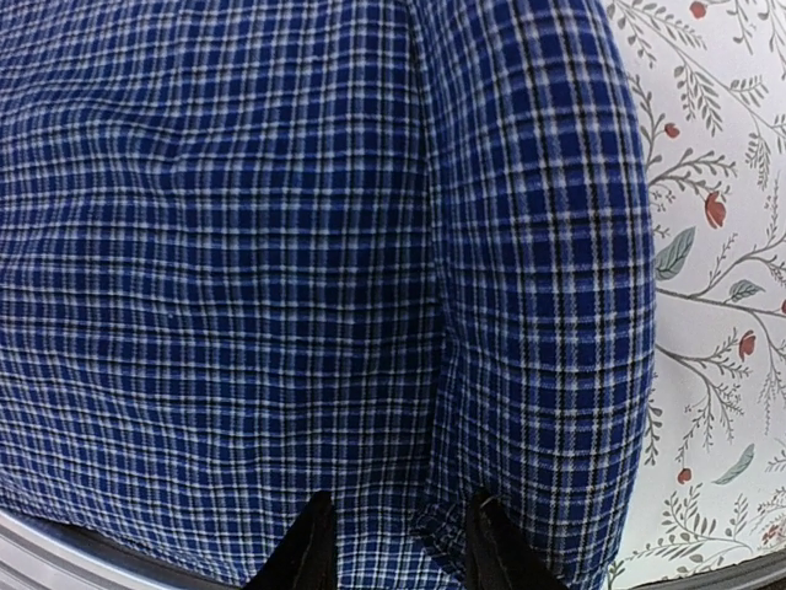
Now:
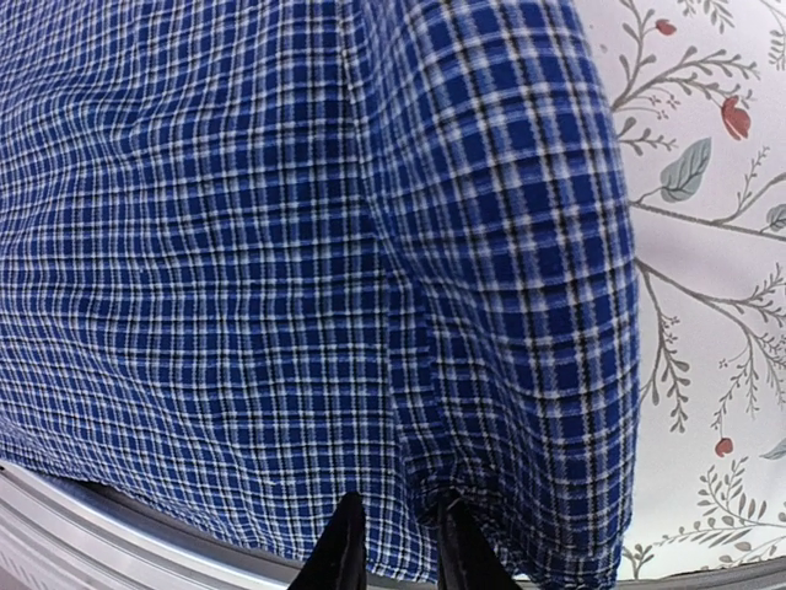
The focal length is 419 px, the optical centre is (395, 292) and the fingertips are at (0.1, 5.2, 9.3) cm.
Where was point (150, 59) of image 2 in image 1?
[194, 89]
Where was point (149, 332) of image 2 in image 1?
[181, 378]
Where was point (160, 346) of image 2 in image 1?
[194, 392]
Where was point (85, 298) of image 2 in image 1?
[103, 339]
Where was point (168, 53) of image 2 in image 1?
[217, 86]
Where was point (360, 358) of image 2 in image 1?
[397, 411]
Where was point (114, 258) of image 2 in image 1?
[137, 299]
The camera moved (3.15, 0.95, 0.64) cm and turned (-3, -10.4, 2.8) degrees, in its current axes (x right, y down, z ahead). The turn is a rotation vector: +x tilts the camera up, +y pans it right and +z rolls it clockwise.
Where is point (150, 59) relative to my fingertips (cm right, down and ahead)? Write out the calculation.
In image 1: (194, 89)
Lens distortion: too large to triangulate
Estimated depth ≈ 9.2 cm
Right of the camera ≈ -6.9 cm
Down from the camera ≈ -6.6 cm
Offset = (right, down, depth) - fingertips = (-6.9, -6.6, 9.2) - (0.1, 5.2, 9.3) = (-7.0, -11.8, -0.1) cm
Between the fingers? no
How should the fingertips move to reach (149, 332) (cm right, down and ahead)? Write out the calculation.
In image 1: (181, 378)
Lens distortion: too large to triangulate
Estimated depth ≈ 10.5 cm
Right of the camera ≈ -7.0 cm
Down from the camera ≈ 1.1 cm
Offset = (right, down, depth) - fingertips = (-7.0, 1.1, 10.5) - (0.1, 5.2, 9.3) = (-7.1, -4.1, 1.2) cm
Between the fingers? no
